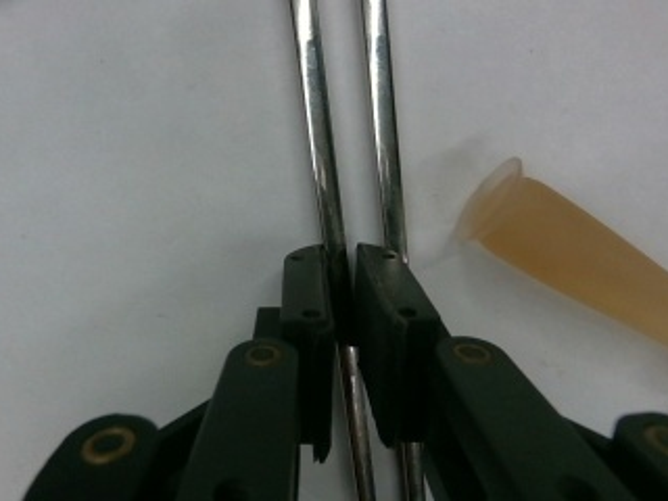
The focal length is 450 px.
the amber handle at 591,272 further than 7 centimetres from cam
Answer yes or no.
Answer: Yes.
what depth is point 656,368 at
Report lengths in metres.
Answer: Around 0.119 metres.
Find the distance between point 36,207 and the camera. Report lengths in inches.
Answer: Around 4.2 inches.
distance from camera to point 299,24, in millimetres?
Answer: Around 107 millimetres.
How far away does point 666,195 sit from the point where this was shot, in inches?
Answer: Around 4.5 inches.
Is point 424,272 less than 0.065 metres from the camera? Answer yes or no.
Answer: No.
